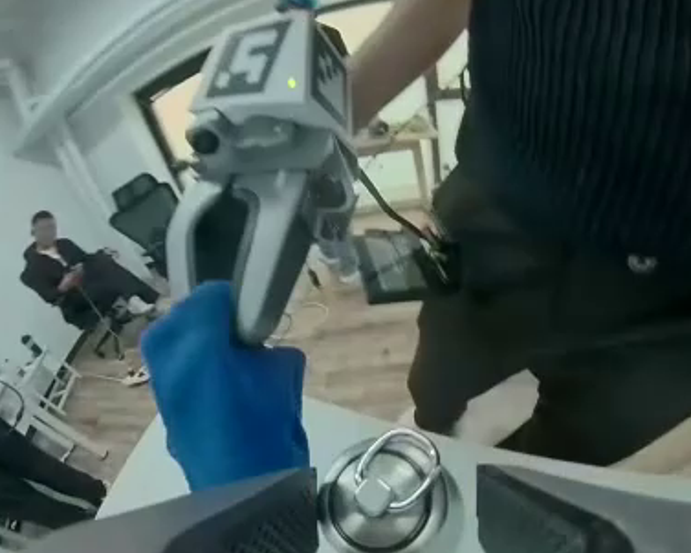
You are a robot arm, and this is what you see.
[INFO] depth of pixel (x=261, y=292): 13.2 centimeters
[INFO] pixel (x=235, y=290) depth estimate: 13.7 centimeters
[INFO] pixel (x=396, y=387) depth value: 103.1 centimeters
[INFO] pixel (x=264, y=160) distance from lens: 14.7 centimeters
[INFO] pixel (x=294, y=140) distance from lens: 14.4 centimeters
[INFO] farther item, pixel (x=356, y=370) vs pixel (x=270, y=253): pixel (x=356, y=370)
